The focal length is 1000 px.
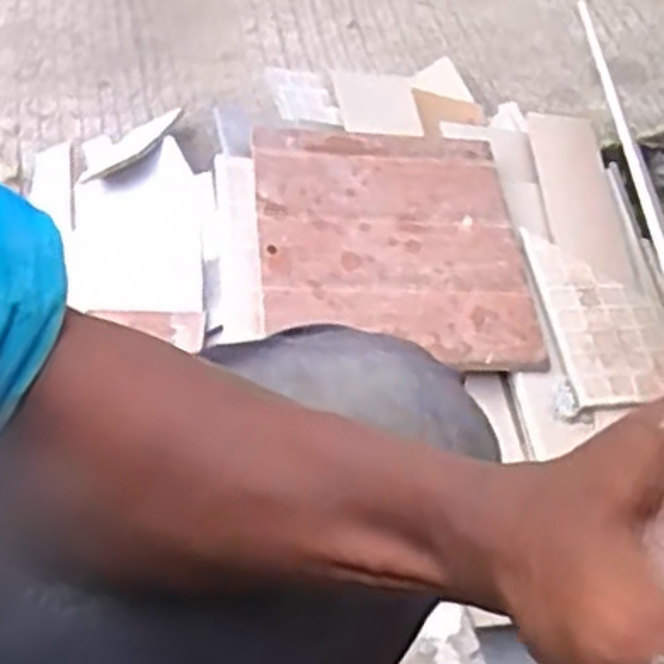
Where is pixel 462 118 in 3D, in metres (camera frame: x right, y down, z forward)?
(0.143, -0.236, 1.075)

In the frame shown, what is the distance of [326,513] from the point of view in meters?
0.310

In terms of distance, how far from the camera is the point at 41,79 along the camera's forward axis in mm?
1232

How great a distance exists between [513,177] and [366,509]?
753mm

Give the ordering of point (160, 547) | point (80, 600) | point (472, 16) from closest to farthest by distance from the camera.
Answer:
point (160, 547), point (80, 600), point (472, 16)

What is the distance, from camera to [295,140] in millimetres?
959

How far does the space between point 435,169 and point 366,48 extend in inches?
15.02

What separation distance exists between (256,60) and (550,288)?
1.838 ft

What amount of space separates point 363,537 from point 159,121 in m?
0.954

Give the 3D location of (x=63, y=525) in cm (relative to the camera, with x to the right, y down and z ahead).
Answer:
(-9.1, 6.5, 35.3)

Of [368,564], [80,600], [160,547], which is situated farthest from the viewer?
[80,600]

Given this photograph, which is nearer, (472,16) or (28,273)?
(28,273)

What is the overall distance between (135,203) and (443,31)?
0.504 metres

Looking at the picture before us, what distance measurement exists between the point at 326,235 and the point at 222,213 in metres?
0.103

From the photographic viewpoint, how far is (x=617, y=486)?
23.9 cm

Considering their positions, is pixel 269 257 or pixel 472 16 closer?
pixel 269 257

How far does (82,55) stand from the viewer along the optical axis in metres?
1.277

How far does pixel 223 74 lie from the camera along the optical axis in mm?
1243

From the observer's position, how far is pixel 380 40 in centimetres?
126.8

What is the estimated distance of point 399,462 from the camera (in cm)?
30.3

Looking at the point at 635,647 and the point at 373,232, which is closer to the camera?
the point at 635,647

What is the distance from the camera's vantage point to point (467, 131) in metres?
1.045

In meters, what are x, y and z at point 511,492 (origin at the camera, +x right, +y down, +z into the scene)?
(0.049, 0.043, 0.273)
